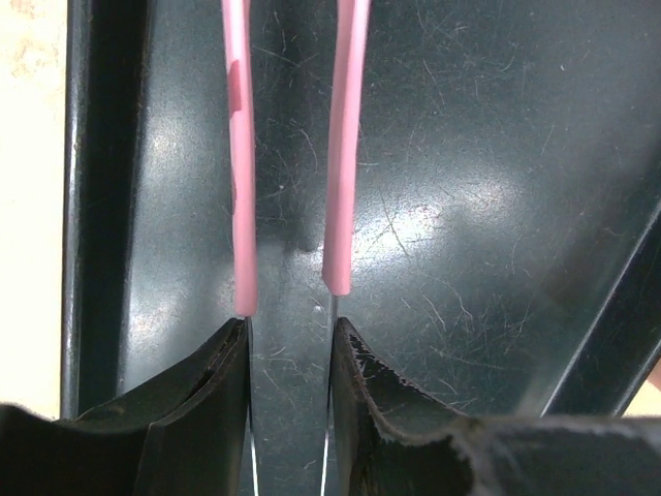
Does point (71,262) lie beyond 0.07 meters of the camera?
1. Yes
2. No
1. Yes
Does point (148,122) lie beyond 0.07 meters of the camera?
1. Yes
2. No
1. Yes
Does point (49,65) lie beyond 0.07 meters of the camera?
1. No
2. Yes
2. Yes
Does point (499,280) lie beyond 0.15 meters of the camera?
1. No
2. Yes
2. Yes
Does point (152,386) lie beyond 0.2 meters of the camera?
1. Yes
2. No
2. No
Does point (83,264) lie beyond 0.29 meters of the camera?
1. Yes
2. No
2. No
